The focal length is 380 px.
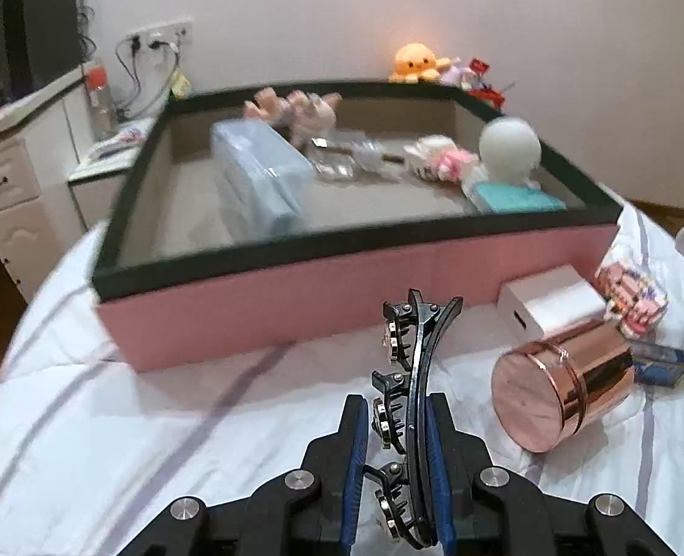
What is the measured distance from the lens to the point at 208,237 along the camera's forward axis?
227mm

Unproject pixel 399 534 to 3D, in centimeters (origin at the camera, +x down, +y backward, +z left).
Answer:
(7.3, -8.9, -1.4)

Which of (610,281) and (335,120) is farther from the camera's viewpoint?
(335,120)

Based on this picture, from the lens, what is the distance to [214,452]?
0.133m

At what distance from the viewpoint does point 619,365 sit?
123mm

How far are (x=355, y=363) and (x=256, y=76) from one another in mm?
1295

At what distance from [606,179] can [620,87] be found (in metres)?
0.546

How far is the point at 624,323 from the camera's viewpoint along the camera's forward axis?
0.177 meters

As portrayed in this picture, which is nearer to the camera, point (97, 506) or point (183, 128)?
point (97, 506)

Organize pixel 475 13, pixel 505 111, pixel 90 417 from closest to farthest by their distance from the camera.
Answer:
pixel 90 417, pixel 475 13, pixel 505 111

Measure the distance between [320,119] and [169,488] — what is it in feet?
0.904

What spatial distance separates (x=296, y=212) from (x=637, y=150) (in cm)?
217.7

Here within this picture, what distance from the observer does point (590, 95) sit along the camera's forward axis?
4.285ft

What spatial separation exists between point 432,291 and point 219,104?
252mm

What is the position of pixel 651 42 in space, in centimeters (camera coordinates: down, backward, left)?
(-118.2, -106.9, -138.5)

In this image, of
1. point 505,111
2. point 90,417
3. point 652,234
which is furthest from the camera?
point 505,111

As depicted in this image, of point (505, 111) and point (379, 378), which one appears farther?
point (505, 111)

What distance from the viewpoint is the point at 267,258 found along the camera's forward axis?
0.141m

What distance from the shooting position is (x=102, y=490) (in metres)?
0.114

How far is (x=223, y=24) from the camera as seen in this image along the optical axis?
1025mm

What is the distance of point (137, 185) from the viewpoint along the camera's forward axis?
19.7 cm

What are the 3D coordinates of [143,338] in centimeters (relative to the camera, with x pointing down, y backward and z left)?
(2.4, -14.6, 8.6)

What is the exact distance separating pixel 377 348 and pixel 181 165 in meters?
0.241
